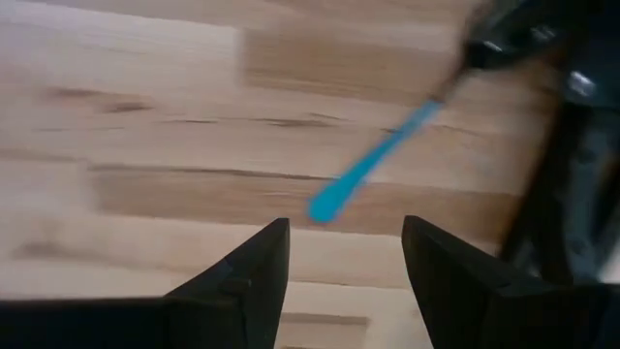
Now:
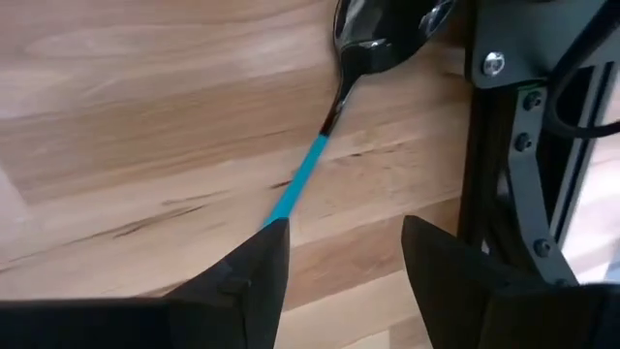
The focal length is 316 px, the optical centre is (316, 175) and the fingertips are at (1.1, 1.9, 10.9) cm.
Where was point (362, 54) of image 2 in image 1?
[483, 53]
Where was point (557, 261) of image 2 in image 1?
[588, 262]
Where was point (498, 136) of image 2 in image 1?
[566, 151]
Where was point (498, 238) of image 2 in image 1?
[540, 233]
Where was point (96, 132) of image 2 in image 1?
[296, 52]
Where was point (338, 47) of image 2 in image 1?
[470, 41]
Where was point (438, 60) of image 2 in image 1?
[539, 76]
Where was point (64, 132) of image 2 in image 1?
[280, 47]
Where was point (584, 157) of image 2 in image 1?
out of view
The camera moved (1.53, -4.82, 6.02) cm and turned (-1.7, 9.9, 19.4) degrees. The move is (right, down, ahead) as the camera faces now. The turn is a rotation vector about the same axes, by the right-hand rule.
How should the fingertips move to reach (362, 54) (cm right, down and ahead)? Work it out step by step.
Same point in image 1: (483, 53)
Lens distortion: small
Corrected for the turn = (483, 53) rotated by (1.7, -9.9, -19.4) degrees = (373, 12)
Shift in y = 12 - 54 = -42 px
Pixels from centre = 12 - 175 = -163 px
Depth = (focal length * move down - pixels from centre * move ahead) / shift = (316 * (-4.82) - (-163) * 6.02) / (-42) = (-1523.12 - (-981.26)) / (-42) = -541.86 / (-42) = 12.9 cm
Right of the camera = (x - centre x) * depth / focal length = (362 - 316) * 12.9 / 316 = 1.9 cm
Down from the camera = (y - centre y) * depth / focal length = (54 - 175) * 12.9 / 316 = -4.9 cm
Offset = (right, down, depth) - fingertips = (1.9, -4.9, 12.9) - (1.1, 1.9, 10.9) = (0.8, -6.8, 2.0) cm
Between the fingers? no
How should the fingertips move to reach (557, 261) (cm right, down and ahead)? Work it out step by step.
Same point in image 1: (588, 262)
Lens distortion: small
Corrected for the turn = (588, 262) rotated by (1.7, -9.9, -19.4) degrees = (514, 168)
Shift in y = 168 - 261 = -93 px
Pixels from centre = 168 - 175 = -7 px
Depth = (focal length * move down - pixels from centre * move ahead) / shift = (316 * (-4.82) - (-7) * 6.02) / (-93) = (-1523.12 - (-42.14)) / (-93) = -1480.98 / (-93) = 15.9 cm
Right of the camera ~ 12.3 cm
Down from the camera ~ 4.4 cm
Offset = (right, down, depth) - fingertips = (12.3, 4.4, 15.9) - (1.1, 1.9, 10.9) = (11.2, 2.5, 5.0) cm
Between the fingers? no
